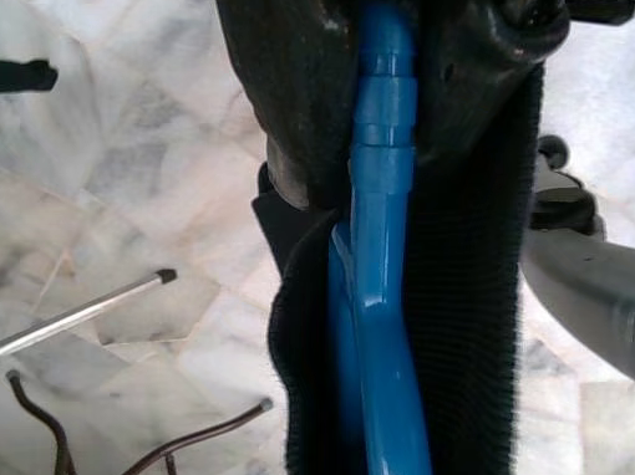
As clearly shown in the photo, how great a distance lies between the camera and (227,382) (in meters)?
1.108

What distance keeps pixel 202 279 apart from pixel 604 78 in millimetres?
798

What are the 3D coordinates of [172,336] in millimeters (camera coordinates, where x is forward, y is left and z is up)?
(1073, 311, -211)

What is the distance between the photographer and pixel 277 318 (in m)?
0.089

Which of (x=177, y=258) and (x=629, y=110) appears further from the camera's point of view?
(x=177, y=258)

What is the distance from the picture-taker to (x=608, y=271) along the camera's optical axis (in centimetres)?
31.0

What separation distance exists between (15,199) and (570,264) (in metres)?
1.016

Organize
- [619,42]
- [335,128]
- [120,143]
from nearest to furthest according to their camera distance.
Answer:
[335,128] → [619,42] → [120,143]

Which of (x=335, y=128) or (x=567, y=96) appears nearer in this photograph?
(x=335, y=128)

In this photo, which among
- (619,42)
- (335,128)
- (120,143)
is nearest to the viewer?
(335,128)

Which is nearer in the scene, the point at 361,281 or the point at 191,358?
the point at 361,281

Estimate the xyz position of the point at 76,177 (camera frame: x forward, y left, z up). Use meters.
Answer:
(0.954, 0.459, 0.115)

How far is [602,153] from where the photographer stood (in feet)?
2.590

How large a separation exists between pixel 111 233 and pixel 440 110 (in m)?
1.019

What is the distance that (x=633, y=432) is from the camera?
1.007 m

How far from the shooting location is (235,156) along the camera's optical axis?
0.898 m

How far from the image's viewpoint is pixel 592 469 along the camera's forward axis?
106.4 cm

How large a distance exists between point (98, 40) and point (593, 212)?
2.661 ft

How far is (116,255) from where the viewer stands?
1011mm

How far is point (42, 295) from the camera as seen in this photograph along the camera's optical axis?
1077 millimetres

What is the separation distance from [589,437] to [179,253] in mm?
936

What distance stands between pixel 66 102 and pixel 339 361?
0.974 m

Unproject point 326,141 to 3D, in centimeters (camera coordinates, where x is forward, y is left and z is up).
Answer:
(7.1, -0.1, 1.4)
